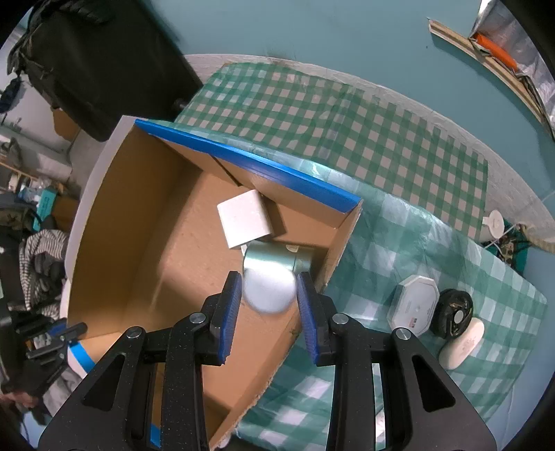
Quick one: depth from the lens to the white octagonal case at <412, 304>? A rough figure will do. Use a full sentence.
The white octagonal case at <412, 304> has a depth from the camera of 17 centimetres.
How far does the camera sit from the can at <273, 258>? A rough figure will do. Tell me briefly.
The depth of the can at <273, 258> is 18 centimetres.
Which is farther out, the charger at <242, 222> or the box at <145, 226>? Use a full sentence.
For the charger at <242, 222> versus the box at <145, 226>, the deeper object is the box.
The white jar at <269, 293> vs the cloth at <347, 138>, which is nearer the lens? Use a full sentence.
Between the white jar at <269, 293> and the cloth at <347, 138>, the one that comes first in depth is the white jar.
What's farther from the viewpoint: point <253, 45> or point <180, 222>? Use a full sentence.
From the camera's viewpoint, the farther of point <253, 45> and point <180, 222> is point <253, 45>.
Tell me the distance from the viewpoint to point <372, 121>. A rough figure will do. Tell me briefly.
Point <372, 121> appears at a camera distance of 56 centimetres.
